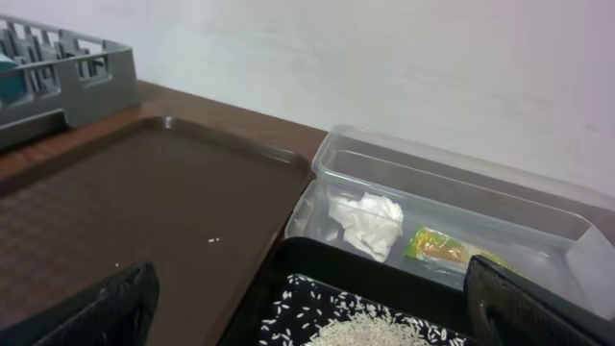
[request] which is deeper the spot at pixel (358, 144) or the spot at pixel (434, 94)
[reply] the spot at pixel (434, 94)
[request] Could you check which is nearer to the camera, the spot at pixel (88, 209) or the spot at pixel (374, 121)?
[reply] the spot at pixel (88, 209)
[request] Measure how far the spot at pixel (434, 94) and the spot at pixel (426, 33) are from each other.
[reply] 0.103 metres
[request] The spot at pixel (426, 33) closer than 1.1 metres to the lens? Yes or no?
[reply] yes
